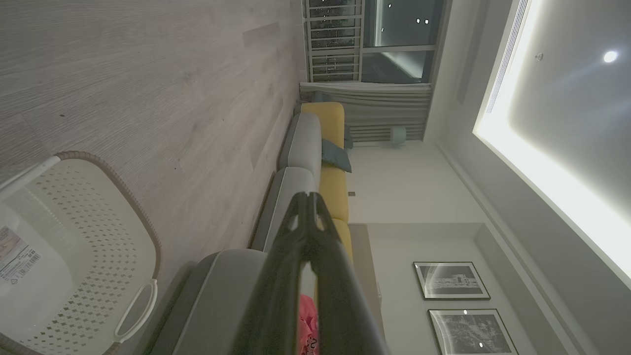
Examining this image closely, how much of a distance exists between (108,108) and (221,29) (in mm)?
792

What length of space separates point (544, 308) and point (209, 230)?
112.36 inches

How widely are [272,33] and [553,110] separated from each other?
312.4 centimetres

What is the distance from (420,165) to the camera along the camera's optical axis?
3830 mm

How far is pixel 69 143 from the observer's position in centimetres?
44.9

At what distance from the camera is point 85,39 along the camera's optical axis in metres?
0.479

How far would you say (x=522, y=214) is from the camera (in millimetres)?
2671

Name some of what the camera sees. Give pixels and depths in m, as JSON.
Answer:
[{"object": "basket", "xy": [74, 246], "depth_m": 0.439}, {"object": "seat", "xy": [217, 296], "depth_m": 0.677}]

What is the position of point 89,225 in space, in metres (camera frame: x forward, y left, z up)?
(0.442, 0.426, -0.109)

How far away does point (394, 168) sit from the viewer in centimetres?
375.0

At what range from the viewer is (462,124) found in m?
3.890

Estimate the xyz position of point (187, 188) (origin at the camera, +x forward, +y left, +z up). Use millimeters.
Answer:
(843, 443, -67)

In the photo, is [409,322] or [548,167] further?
[548,167]

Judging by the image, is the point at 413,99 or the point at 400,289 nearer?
the point at 400,289

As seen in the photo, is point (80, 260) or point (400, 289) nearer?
point (80, 260)

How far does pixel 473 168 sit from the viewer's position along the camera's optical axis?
3.580 meters

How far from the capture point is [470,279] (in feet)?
8.449

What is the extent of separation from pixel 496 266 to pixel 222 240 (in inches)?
117.49
